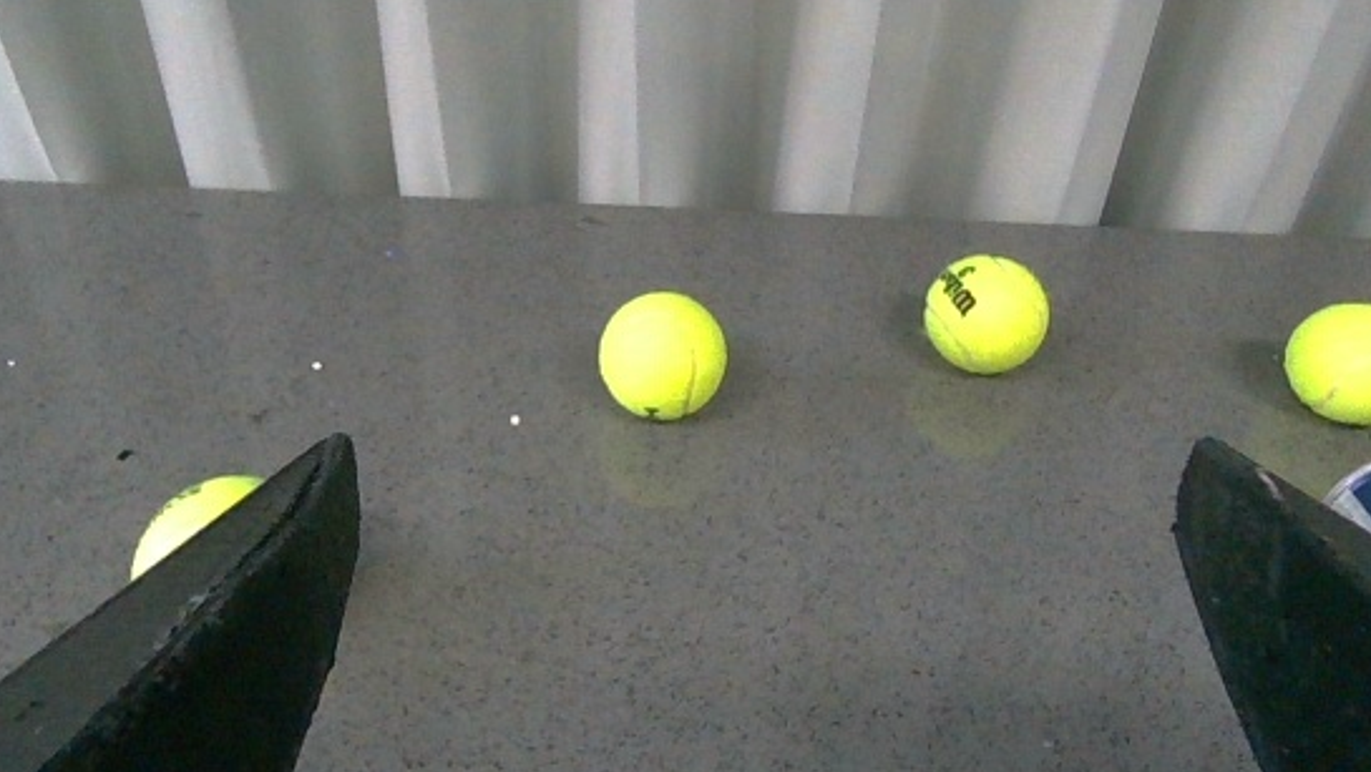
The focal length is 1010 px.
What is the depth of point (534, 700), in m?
0.385
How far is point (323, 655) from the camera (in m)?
0.092
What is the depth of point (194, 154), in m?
0.727
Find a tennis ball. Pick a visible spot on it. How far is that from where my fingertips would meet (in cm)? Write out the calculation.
Where the fingertips would meet: pixel (756, 480), depth ≈ 10.2 cm
Tennis ball: pixel (1359, 365), depth ≈ 52.9 cm
Forward = object depth - fingertip depth = 52.9 - 10.2 = 42.7 cm
Right of the fingertips ≈ 35.8 cm
Down from the fingertips ≈ 3.0 cm
Total distance = √(forward² + right² + down²) = √(42.7² + 35.8² + 3.0²) = 55.8 cm
